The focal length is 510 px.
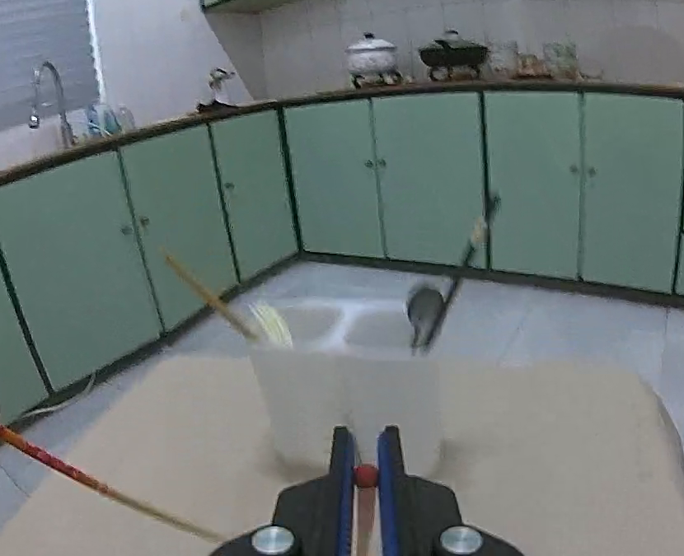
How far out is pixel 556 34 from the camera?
190.5cm

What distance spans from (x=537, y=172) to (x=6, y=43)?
2.16 meters

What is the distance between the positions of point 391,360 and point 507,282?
5.633 ft

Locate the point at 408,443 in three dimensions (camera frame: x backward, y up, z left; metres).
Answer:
(-0.372, -0.127, -0.051)

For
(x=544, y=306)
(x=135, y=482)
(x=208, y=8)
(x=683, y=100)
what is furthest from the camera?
(x=208, y=8)

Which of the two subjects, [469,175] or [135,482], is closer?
[135,482]

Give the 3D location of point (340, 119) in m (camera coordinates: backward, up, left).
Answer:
(-2.076, 0.675, 0.009)

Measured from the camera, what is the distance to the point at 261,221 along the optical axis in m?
2.23

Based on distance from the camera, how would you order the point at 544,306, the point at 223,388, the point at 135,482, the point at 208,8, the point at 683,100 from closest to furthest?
the point at 135,482 → the point at 223,388 → the point at 683,100 → the point at 544,306 → the point at 208,8

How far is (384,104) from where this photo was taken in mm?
1941

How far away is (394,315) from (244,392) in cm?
21.9

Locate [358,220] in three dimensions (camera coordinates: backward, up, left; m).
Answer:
(-2.235, 0.256, -0.070)

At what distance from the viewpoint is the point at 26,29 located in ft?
5.36

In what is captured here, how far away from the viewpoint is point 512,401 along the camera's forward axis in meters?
0.45

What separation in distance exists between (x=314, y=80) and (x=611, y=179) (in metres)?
1.74

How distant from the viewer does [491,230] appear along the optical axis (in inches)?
74.46

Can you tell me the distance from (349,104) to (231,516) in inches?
74.81

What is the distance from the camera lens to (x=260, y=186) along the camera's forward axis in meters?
2.20

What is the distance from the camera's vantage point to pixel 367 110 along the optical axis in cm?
199.0

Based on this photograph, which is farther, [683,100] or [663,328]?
[663,328]

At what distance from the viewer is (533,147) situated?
5.484 ft

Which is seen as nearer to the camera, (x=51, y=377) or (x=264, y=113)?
(x=51, y=377)

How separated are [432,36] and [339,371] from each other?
2283 millimetres
